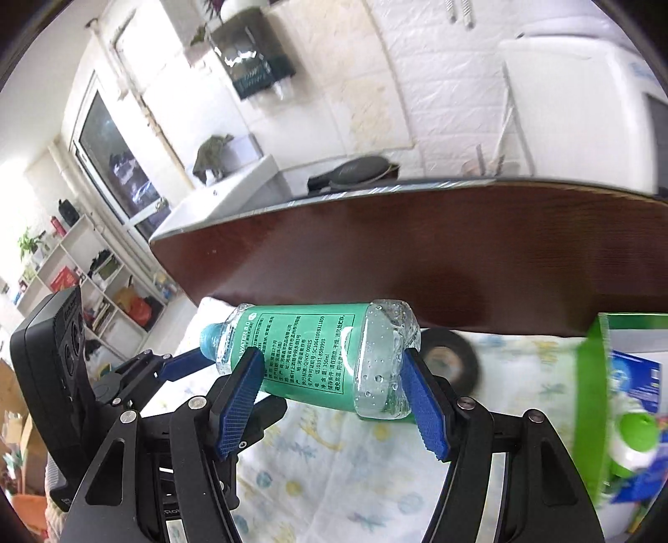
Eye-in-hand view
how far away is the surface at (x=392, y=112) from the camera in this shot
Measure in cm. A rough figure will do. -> 52 centimetres
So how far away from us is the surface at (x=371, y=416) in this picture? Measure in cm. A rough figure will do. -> 11 centimetres
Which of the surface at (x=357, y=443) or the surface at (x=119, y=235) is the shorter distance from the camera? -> the surface at (x=357, y=443)
